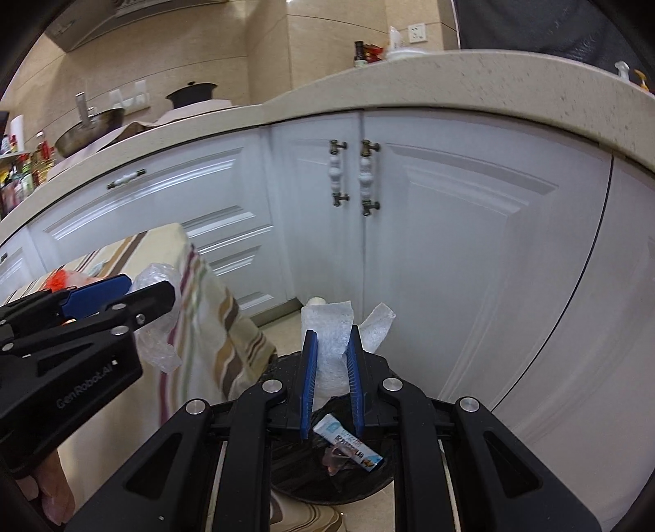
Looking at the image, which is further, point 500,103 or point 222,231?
point 222,231

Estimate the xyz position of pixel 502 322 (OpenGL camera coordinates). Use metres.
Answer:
(0.212, -0.059, -0.255)

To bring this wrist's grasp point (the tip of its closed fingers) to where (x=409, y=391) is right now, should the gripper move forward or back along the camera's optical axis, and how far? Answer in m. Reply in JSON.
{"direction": "back", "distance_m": 0.058}

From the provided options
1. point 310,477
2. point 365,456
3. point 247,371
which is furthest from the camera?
point 247,371

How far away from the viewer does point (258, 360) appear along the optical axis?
23.59 inches

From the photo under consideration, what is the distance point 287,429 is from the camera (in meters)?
0.060

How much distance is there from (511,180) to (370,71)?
0.707 ft

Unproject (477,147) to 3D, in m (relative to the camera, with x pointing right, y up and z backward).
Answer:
(0.154, 0.133, -0.206)

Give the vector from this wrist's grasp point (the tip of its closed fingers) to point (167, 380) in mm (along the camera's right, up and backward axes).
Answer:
(-163, -68, -65)

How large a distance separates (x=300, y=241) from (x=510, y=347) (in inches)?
23.90

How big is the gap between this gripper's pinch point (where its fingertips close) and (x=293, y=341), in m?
0.821

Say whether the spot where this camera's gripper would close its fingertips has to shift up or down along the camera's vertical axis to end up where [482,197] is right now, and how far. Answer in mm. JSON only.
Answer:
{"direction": "up", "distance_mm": 121}

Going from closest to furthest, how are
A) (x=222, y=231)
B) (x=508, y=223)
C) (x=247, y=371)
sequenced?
(x=508, y=223), (x=247, y=371), (x=222, y=231)

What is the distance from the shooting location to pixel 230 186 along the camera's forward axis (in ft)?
2.121

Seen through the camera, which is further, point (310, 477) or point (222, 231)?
point (222, 231)

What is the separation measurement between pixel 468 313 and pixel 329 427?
30.0 cm

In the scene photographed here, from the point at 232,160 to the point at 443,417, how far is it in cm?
72.8

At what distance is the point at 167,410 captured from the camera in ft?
0.557

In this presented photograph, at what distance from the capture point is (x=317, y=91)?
346 millimetres

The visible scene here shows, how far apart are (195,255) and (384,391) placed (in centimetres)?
42.0

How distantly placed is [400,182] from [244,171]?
0.502m

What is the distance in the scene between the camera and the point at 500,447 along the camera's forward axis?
0.044m

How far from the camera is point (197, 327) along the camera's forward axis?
12.51 inches

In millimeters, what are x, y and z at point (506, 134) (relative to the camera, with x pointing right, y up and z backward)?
(170, 136, -170)

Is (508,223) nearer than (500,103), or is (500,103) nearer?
(500,103)

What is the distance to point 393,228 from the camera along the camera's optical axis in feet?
1.237

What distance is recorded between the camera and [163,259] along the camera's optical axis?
299 millimetres
